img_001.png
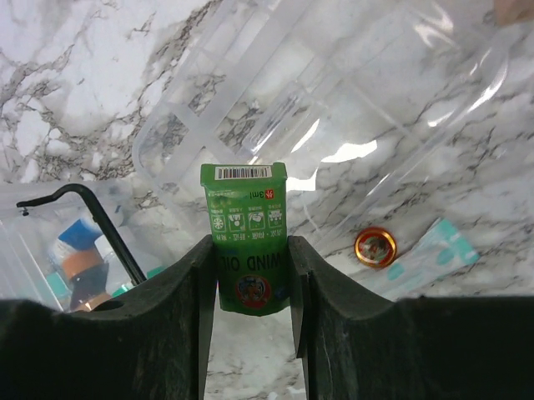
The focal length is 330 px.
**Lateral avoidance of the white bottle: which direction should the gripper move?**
Right

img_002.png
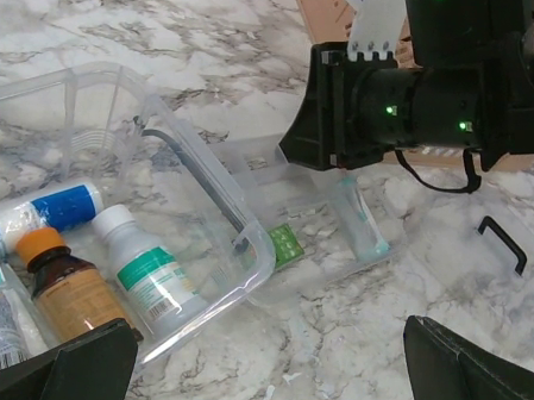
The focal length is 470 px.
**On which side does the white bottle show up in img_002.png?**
Left

